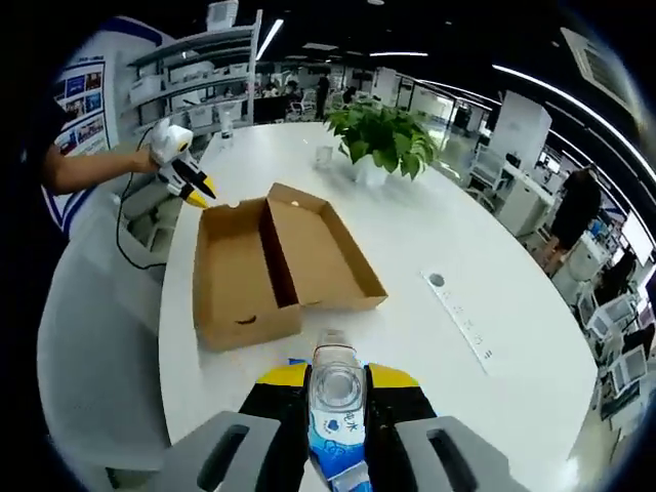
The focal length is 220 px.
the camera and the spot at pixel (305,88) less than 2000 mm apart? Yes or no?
no
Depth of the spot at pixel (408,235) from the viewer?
Depth: 575 mm.
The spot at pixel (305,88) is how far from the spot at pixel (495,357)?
The distance is about 6295 mm.
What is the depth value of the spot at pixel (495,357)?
About 341 mm.
